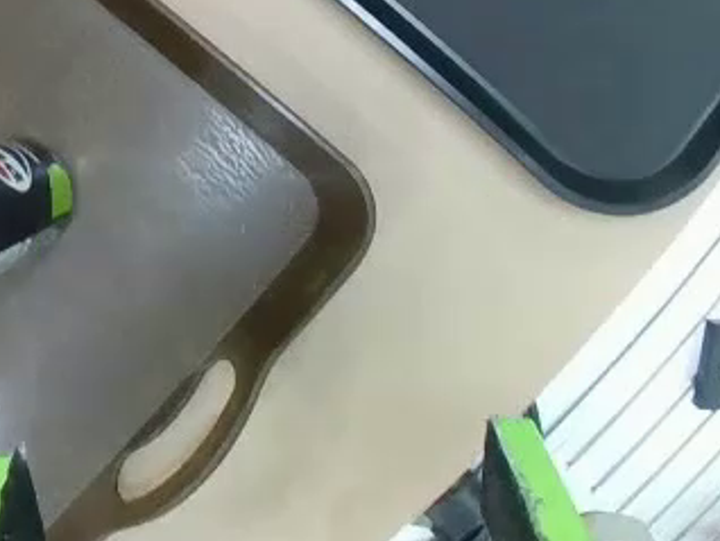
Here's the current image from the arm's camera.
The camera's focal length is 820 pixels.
* **the point at (19, 232) z-depth (mm):** 273
* **the point at (288, 308) depth (mm):** 349
* **depth at the point at (146, 23) (mm):** 327
* **the point at (560, 243) range from camera (mm):** 363
* **the point at (5, 367) depth (mm):** 359
* **the point at (5, 367) → the point at (288, 308) length (mm):** 140
